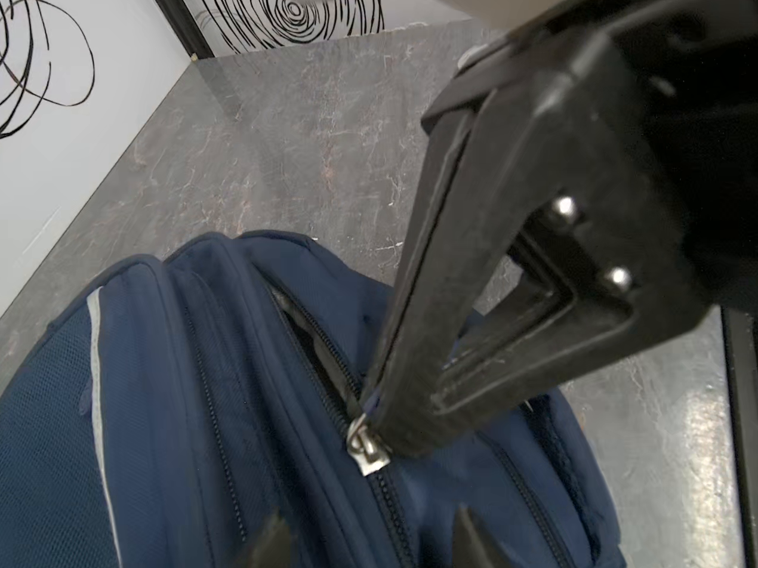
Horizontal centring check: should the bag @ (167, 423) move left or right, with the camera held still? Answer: right
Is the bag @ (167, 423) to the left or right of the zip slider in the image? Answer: left
